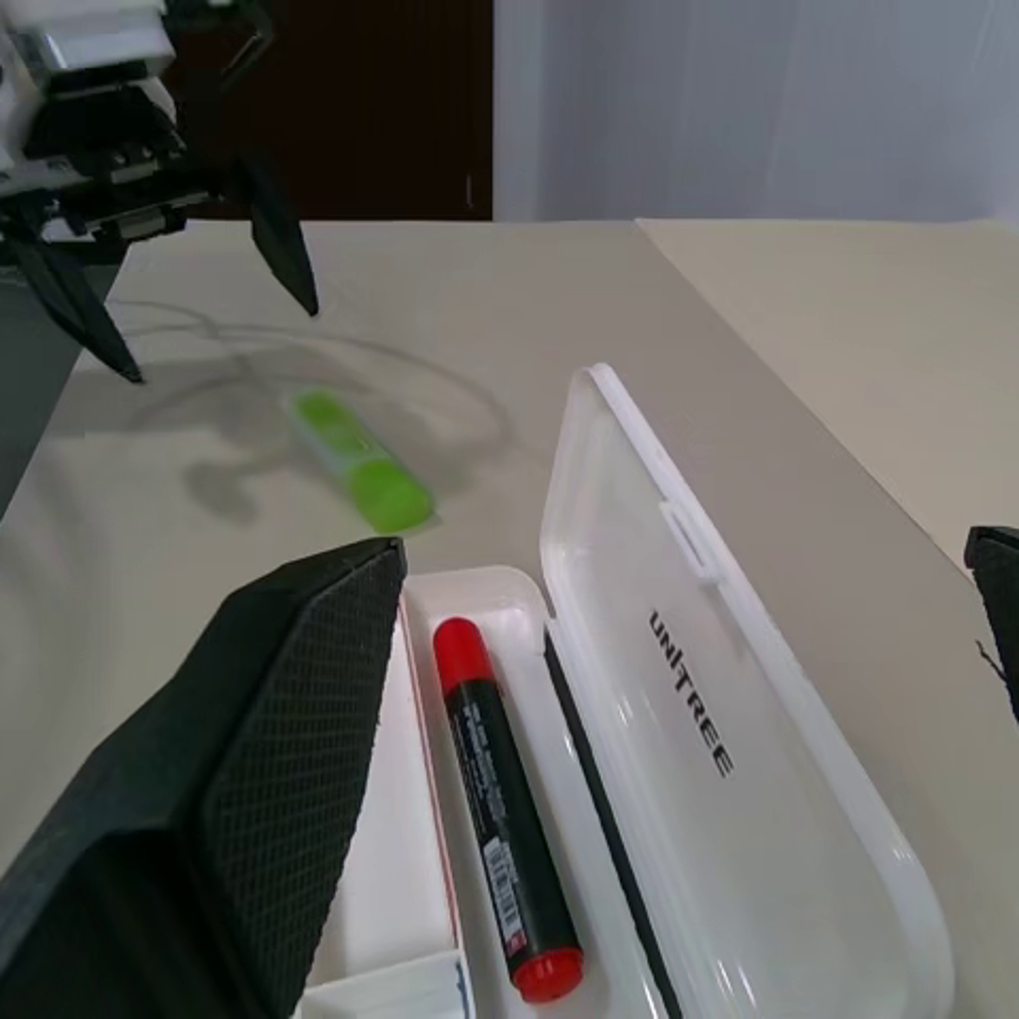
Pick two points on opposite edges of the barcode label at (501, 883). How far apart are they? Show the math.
Actual span: about 2.6 cm
Endpoints: (493, 839), (515, 949)
Apparent span = sqrt((515 - 493)^2 + (949 - 839)^2) = 112 px
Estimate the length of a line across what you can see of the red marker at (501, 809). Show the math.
Actual span: about 1.5 cm
Endpoints: (473, 819), (532, 800)
Apparent span = sqrt((532 - 473)^2 + (819 - 800)^2) = 62 px
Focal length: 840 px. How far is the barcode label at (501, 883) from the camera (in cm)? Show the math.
Depth = focal length * actual span / apparent span = 840 * 2.6 / 112 = 19.5 cm
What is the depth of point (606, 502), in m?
0.246
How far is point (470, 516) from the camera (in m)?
0.346
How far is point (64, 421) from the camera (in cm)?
37.1
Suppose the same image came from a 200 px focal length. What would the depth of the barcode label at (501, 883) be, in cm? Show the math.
Depth = focal length * actual span / apparent span = 200 * 2.6 / 112 = 4.6 cm
